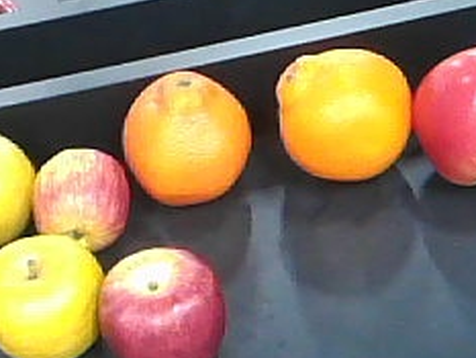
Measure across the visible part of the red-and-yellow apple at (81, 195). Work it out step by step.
Real size ≈ 6.6 cm
Edge pixels: (35, 180), (128, 211)
Size in the image = √((128 - 35)² + (211 - 180)²) = 98 px
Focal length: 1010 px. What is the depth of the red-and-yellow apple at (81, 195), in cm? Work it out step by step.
Depth = focal length · real size / size in the image = 1010 · 6.6 / 98 = 68.0 cm
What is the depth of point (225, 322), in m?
0.618
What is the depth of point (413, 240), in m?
0.683
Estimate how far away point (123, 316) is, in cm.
58.9
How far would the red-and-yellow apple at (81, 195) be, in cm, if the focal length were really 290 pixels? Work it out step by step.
Depth = focal length · real size / size in the image = 290 · 6.6 / 98 = 19.5 cm
